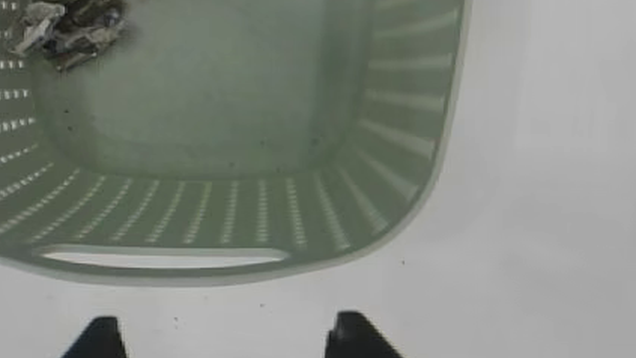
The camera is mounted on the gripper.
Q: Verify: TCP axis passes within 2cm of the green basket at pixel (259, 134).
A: no
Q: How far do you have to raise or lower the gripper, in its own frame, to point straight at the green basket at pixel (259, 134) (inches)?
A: Move the gripper 1.0in down.
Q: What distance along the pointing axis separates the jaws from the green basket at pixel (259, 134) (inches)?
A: 6.3in ahead.
